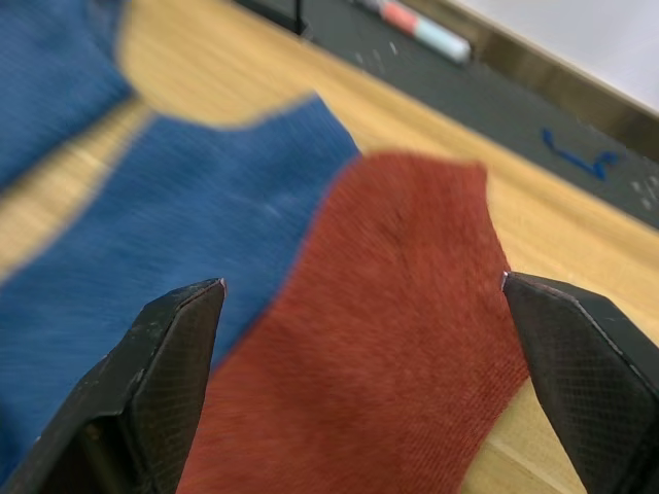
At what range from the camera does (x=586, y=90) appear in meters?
0.898

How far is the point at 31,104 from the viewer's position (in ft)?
0.564

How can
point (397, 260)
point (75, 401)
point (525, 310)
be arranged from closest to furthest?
point (75, 401) < point (525, 310) < point (397, 260)

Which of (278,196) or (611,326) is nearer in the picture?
(611,326)

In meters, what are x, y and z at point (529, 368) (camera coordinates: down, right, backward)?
(0.029, 0.045, -0.091)

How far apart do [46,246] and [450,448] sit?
6.39 inches

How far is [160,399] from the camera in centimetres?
6.6

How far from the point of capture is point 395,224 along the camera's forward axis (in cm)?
14.9

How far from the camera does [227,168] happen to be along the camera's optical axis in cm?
16.3

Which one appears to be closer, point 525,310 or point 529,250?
point 525,310

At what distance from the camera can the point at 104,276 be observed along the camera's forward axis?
0.147 meters

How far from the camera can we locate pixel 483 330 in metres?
0.134

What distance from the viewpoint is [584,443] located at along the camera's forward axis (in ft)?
0.230

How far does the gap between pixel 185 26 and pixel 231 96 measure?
0.171 ft

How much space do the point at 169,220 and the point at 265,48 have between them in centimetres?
9.6

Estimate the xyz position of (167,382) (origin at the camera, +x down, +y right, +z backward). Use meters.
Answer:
(0.024, -0.028, -0.068)

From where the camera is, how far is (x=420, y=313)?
136 mm

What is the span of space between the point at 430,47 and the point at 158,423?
111.4cm

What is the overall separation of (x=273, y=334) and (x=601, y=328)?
9.4cm

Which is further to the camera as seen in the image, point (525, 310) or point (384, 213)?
point (384, 213)

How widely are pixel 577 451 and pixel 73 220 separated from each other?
0.582 feet

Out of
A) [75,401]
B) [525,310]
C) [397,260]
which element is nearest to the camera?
[75,401]

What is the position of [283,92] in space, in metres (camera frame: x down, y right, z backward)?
(-0.067, -0.022, -0.180)
